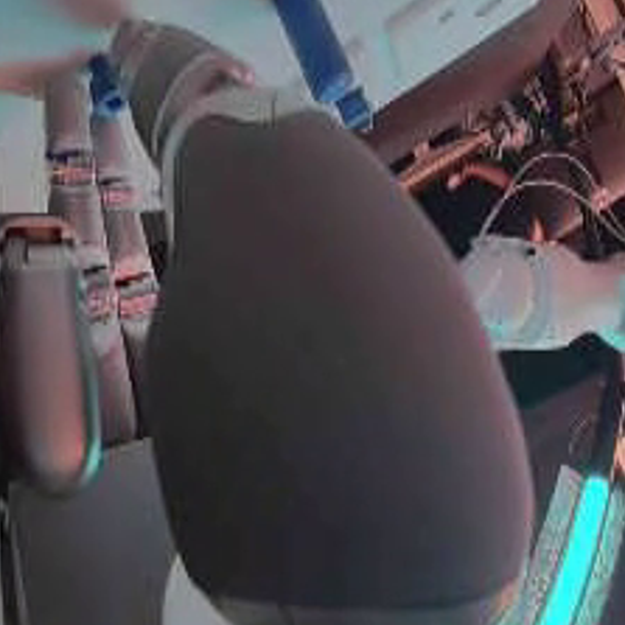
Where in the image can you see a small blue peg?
(107, 85)

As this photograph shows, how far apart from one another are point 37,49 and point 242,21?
0.083 metres

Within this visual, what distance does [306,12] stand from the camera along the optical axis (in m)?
0.114

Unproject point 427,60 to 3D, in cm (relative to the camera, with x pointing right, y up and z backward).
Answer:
(10.6, 16.2, -28.8)

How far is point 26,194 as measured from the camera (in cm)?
16.5

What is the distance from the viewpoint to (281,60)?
7.03 inches

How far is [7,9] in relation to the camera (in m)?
0.065

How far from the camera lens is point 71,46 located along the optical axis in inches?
3.63

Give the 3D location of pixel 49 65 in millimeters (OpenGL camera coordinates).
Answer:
(-88, 66, -93)

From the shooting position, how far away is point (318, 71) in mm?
115

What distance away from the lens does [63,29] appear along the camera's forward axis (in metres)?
0.084

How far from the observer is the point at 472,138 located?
61.72 inches
